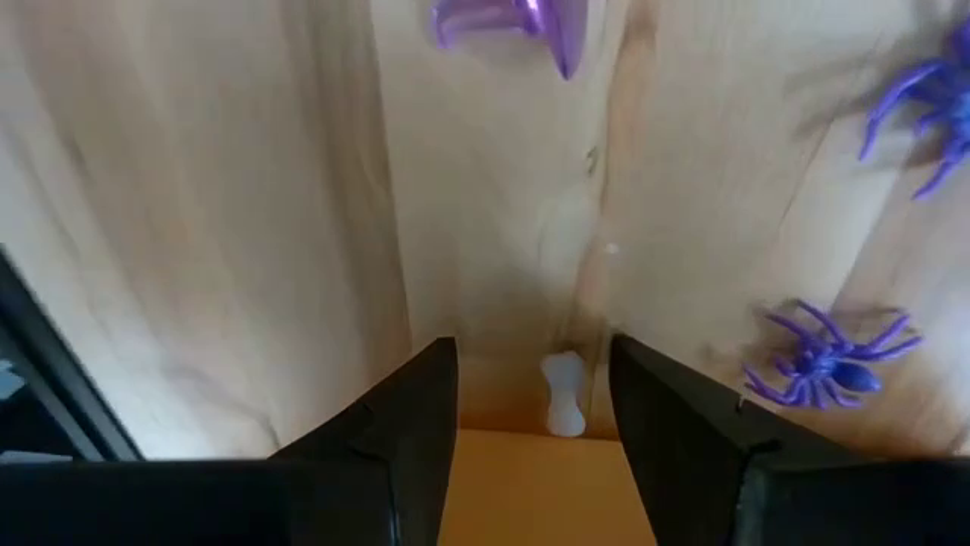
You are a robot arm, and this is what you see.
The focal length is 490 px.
- In order to align with the purple spider at <823, 370>, should the arm translate left or right?
- right
